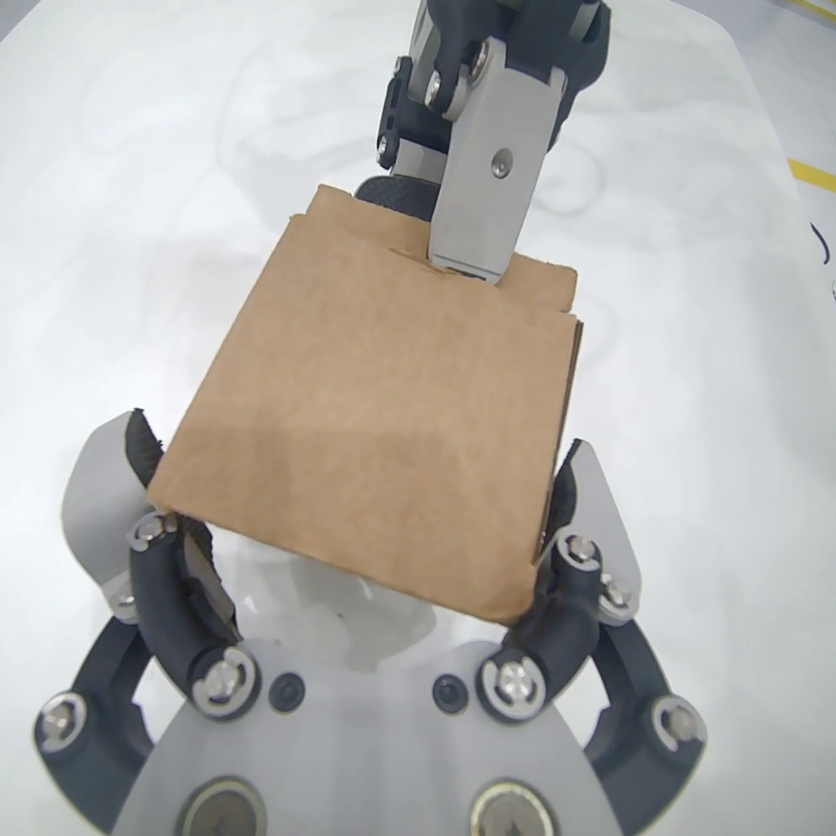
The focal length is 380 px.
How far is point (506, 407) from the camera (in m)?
0.09
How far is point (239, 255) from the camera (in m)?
0.19
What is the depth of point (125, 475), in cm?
7.9
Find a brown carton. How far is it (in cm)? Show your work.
Location: (376, 414)
Edge pixels: (223, 341), (555, 454)
Span in the image = sqrt((555 - 223)^2 + (454 - 341)^2) = 351 px
True span: about 8.3 cm
Depth = focal length * true span / span in the image = 380 * 8.3 / 351 = 9.0 cm
